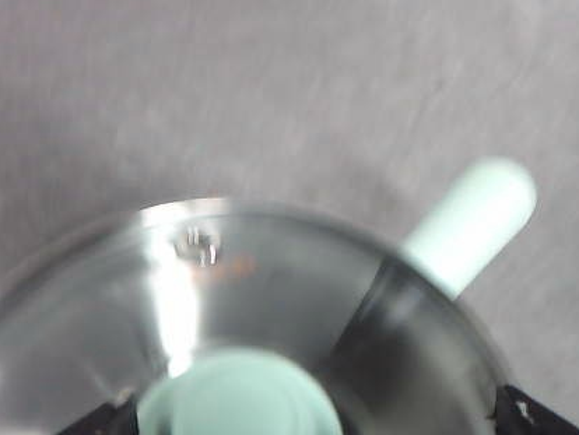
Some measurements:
Operator: How far ahead of the fingertips, in the direction they point, is the lid near 144,301, in centimeters?
Robot: About 6.9cm.
Operator: L/R offset to the lid near 144,301 from the tips, in centimeters?
Robot: Left by 5.3cm.
